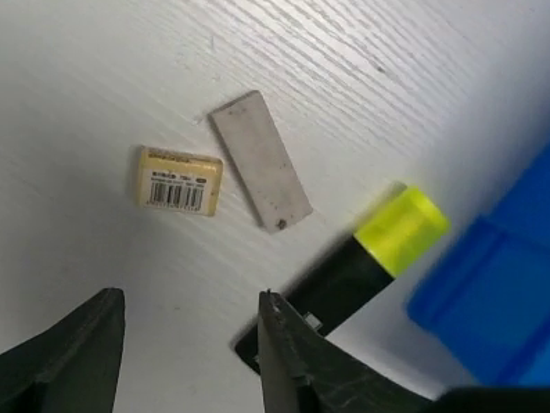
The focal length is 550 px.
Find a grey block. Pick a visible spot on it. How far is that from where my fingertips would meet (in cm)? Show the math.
Where the fingertips would meet: pixel (189, 302), depth ≈ 14.9 cm
Grey block: pixel (261, 160), depth ≈ 21.9 cm
Ahead = object depth − fingertip depth = 21.9 − 14.9 = 7.0 cm
Right of the fingertips ≈ 2.7 cm
Down from the fingertips ≈ -4.9 cm
Total distance = √(ahead² + right² + down²) = √(7.0² + 2.7² + (-4.9)²) = 9.0 cm
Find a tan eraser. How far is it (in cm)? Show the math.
Pixel: (179, 179)
Opposite edges: (133, 174), (219, 189)
Apparent size = √((219 − 133)² + (189 − 174)²) = 87 px
Physical size ≈ 3.4 cm
Depth = focal length × physical size / apparent size = 550 × 3.4 / 87 = 21.5 cm
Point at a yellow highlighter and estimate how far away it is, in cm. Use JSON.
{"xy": [358, 266], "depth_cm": 22.6}
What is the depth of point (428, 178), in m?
0.232
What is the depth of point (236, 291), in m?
0.242
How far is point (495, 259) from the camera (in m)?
0.216
